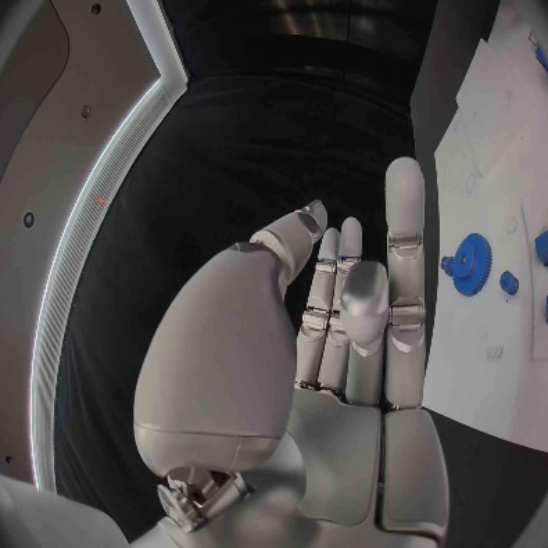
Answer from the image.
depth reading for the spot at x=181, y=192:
789 millimeters.
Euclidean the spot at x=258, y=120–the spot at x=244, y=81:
402 millimeters.
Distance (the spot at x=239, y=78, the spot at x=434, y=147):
1157 millimeters.
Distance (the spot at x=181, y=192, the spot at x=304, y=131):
585 millimeters.
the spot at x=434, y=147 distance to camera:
288 millimeters.
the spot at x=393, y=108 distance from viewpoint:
627 millimeters.
